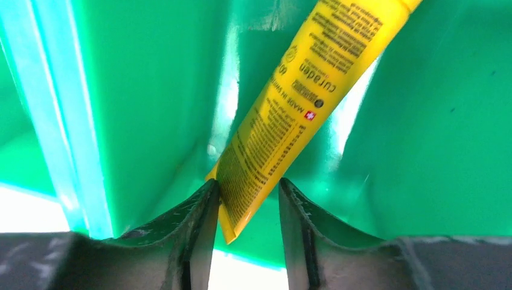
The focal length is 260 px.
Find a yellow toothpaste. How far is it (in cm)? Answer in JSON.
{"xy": [349, 29], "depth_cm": 7.9}
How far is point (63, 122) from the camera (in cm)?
7.4
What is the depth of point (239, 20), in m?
0.12
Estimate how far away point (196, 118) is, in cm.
14.1
